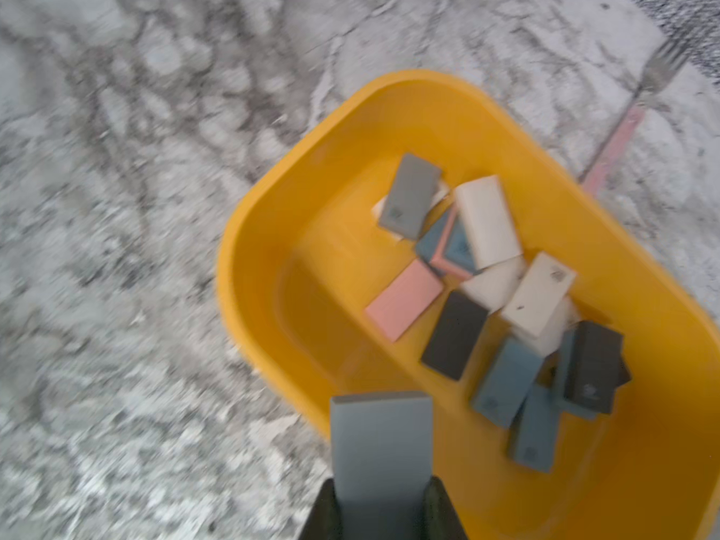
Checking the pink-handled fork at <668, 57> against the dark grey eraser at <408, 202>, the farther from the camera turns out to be the pink-handled fork.
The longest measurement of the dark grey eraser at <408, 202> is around 5 centimeters.
